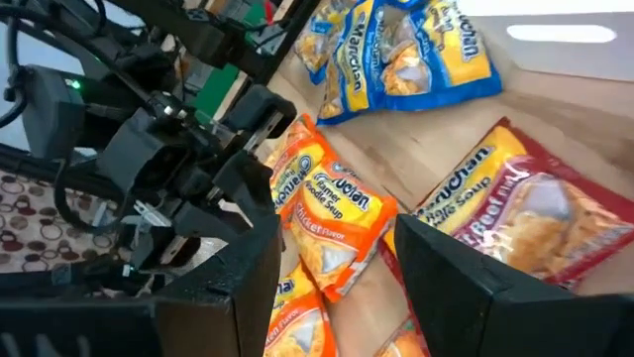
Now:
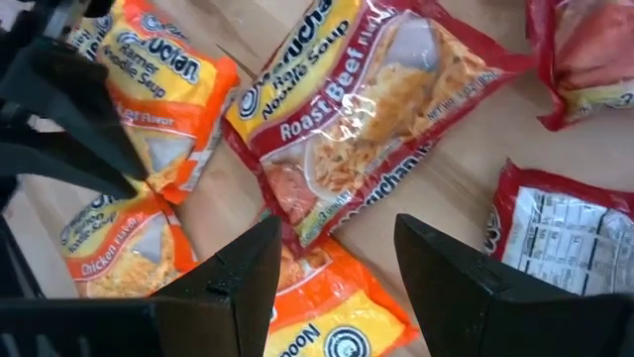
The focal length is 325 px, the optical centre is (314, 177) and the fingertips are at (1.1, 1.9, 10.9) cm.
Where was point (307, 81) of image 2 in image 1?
[455, 218]
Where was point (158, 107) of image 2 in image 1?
[335, 225]
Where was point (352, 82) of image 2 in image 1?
[493, 222]
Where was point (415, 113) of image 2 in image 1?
[552, 253]
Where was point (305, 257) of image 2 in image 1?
out of view
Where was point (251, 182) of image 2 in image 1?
[397, 295]
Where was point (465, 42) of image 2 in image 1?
[598, 200]
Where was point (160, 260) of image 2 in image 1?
[310, 350]
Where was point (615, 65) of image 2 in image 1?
out of view
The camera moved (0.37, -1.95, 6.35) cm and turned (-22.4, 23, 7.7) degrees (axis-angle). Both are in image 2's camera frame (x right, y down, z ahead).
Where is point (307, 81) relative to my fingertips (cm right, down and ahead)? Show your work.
Same point in image 1: (455, 218)
Lens distortion: small
Corrected for the turn = (455, 218) rotated by (22.4, -23, -7.7) degrees = (313, 79)
Parallax in x = 313 - 307 = 6 px, too small to triangulate
Depth ≈ 16.8 cm
Right of the camera = (x - centre x) × depth / focal length = (307 - 314) × 16.8 / 325 = -0.4 cm
Down from the camera = (y - centre y) × depth / focal length = (81 - 177) × 16.8 / 325 = -5.0 cm
Offset = (right, down, depth) - fingertips = (-0.4, -5.0, 16.8) - (1.1, 1.9, 10.9) = (-1.5, -6.9, 5.9) cm
Between the fingers? no
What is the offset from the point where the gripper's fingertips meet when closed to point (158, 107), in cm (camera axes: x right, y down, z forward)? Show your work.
Same point in image 1: (335, 225)
Lens distortion: small, but there's too little parallax to triangulate reliably
Depth ≈ 22.4 cm
Right of the camera ≈ -10.9 cm
Down from the camera ≈ -4.9 cm
Offset = (right, down, depth) - fingertips = (-10.9, -4.9, 22.4) - (1.1, 1.9, 10.9) = (-12.0, -6.8, 11.5) cm
Between the fingers? no
